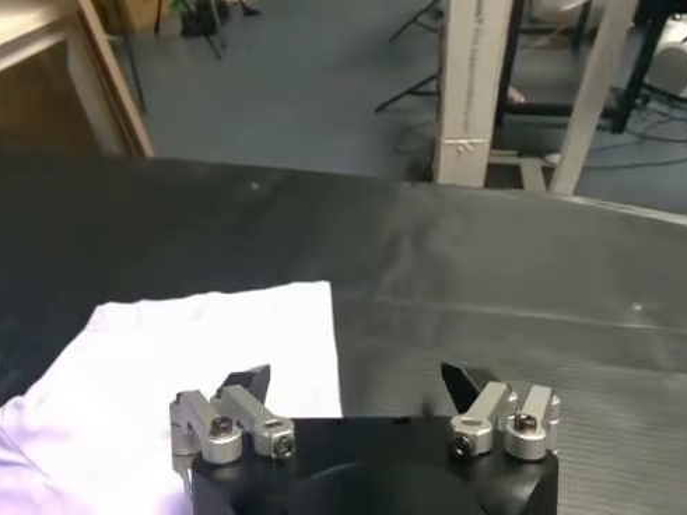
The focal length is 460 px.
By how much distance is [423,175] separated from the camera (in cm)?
184.4

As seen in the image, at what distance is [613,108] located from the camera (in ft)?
6.427

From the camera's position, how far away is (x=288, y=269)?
31.6cm

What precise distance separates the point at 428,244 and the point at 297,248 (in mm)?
94

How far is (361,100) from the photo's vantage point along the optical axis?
2372mm

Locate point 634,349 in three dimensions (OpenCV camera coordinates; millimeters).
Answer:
(162, 51, 256)

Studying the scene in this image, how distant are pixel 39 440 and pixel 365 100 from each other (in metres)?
2.336

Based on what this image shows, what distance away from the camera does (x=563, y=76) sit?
8.078 feet

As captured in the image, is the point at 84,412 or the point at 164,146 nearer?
the point at 84,412

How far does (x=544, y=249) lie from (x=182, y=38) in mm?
3544

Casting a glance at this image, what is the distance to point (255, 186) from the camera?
1.285 feet

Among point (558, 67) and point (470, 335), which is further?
point (558, 67)

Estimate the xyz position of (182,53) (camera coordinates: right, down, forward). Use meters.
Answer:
(-1.060, -1.337, 3.011)

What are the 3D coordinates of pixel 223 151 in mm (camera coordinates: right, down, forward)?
(-546, -478, 2080)

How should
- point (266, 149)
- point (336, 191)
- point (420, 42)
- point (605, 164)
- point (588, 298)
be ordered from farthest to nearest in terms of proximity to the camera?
point (420, 42) > point (266, 149) > point (605, 164) > point (336, 191) > point (588, 298)

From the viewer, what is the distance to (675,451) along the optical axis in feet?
0.703

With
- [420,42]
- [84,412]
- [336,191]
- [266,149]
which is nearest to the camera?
[84,412]

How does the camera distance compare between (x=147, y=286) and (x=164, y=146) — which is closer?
(x=147, y=286)

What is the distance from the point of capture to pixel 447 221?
344 millimetres

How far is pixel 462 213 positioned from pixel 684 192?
1.768m

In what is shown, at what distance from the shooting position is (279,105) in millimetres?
2389

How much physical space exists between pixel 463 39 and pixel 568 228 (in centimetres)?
74.7

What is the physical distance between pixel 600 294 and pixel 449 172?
2.929ft
